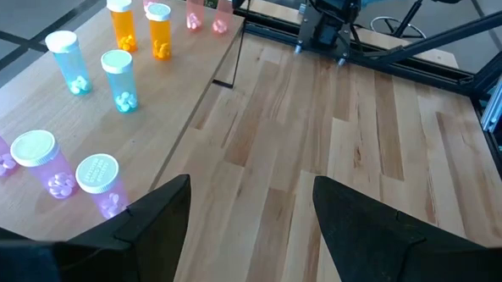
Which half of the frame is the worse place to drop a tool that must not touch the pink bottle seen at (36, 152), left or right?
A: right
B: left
B
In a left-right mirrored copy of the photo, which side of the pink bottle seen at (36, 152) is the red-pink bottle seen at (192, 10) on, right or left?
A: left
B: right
A
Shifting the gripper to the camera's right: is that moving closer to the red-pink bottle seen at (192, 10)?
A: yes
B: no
B
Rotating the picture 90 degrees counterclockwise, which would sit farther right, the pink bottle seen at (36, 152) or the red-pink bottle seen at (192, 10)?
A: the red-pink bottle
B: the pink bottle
B
